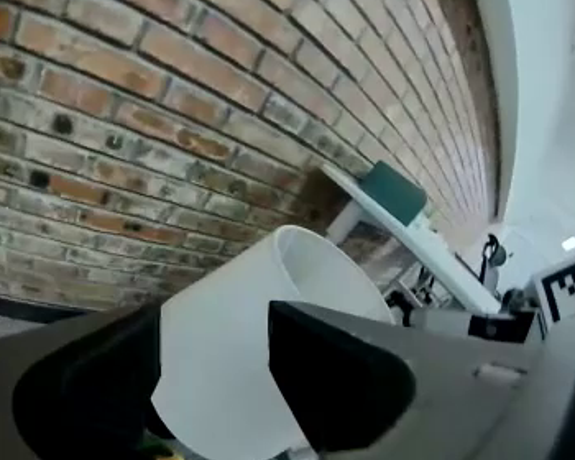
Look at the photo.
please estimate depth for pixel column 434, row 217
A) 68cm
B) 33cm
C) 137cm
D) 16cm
C

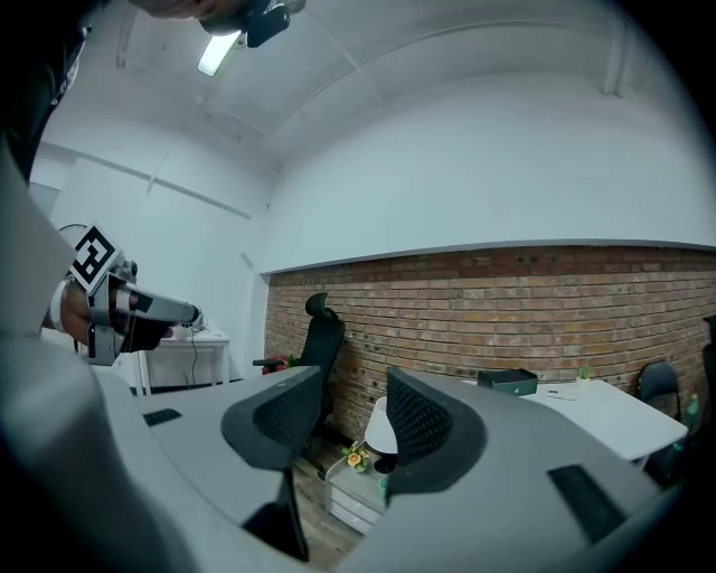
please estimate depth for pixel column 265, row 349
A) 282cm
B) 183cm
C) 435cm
B

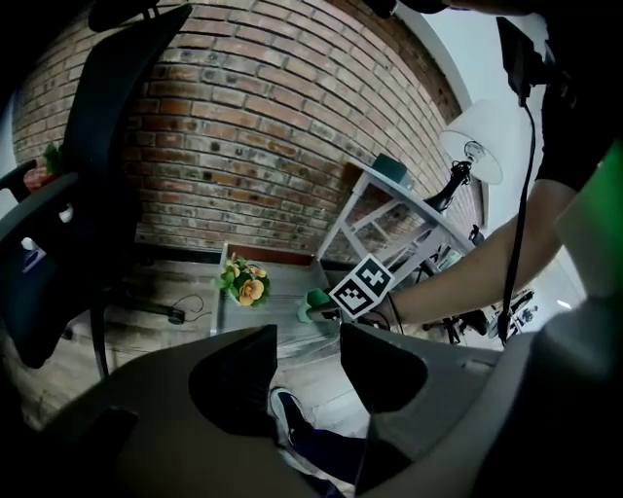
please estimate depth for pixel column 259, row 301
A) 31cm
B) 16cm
A

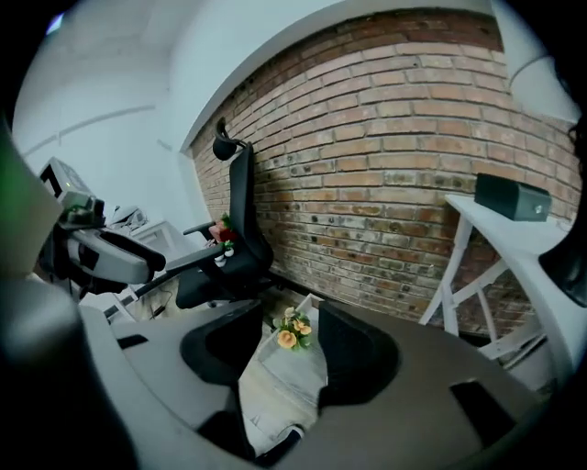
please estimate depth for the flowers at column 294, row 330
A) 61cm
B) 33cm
B

